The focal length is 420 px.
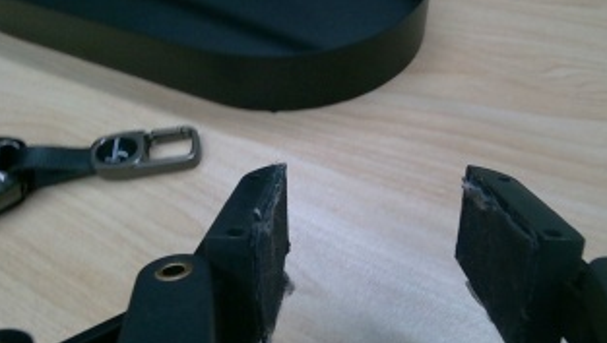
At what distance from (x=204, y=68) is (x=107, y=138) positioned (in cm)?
4.9

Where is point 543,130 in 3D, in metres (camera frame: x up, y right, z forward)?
(0.018, 0.106, 0.177)

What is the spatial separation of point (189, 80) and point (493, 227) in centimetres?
15.7

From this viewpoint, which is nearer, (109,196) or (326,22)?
(109,196)

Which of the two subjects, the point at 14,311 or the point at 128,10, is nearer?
the point at 14,311

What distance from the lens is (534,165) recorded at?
0.541ft

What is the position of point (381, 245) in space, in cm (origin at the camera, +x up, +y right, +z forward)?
(-2.6, 2.8, 14.8)

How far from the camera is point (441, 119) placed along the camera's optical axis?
0.609ft

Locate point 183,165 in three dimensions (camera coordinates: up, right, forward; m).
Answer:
(0.002, -0.049, 0.178)

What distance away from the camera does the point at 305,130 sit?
0.188m

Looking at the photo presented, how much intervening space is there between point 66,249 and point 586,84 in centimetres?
23.6

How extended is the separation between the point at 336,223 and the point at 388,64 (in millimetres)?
85

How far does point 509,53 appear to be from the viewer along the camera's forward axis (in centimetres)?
21.3

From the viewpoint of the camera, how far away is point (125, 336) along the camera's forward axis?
57mm

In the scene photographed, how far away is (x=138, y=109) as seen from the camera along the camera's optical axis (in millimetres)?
206

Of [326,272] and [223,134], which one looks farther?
[223,134]

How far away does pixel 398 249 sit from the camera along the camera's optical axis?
14.6cm

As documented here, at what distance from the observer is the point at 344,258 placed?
146 millimetres

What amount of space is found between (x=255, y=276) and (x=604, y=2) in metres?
0.277

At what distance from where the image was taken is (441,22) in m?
0.235

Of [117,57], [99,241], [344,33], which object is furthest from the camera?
[344,33]

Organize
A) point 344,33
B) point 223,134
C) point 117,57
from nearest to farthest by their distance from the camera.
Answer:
point 223,134 < point 117,57 < point 344,33

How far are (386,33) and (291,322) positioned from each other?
0.408 ft
